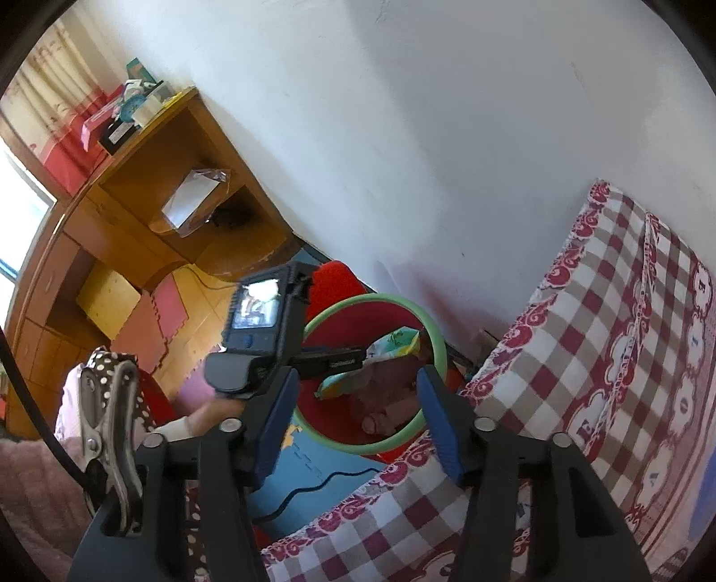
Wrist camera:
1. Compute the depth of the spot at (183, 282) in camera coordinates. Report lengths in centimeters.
131.9
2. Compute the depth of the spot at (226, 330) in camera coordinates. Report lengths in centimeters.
25.1
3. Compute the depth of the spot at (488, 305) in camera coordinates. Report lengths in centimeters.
40.4
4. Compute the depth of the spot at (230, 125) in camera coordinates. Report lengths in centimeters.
53.5
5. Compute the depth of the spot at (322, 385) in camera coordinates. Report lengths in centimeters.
45.4
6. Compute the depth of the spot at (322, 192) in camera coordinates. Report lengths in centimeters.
51.9
